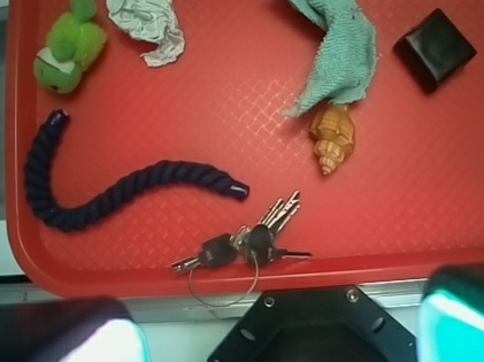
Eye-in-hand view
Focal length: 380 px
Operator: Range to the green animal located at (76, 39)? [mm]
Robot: 258 mm
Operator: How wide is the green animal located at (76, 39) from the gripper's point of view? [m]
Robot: 0.036 m
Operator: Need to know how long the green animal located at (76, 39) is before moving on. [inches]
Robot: 2.7 in
